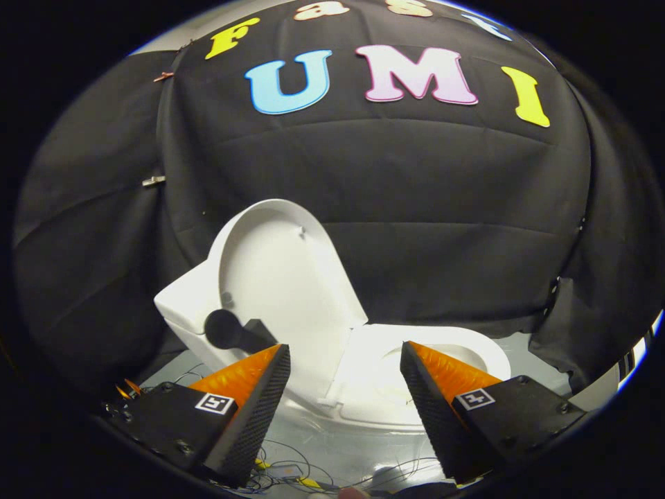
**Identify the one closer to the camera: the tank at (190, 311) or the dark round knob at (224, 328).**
dark round knob

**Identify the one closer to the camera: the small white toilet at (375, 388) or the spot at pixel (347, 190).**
small white toilet at (375, 388)

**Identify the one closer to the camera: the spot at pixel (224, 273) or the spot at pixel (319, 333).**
spot at pixel (224, 273)

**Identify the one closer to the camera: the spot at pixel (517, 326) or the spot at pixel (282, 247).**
spot at pixel (282, 247)

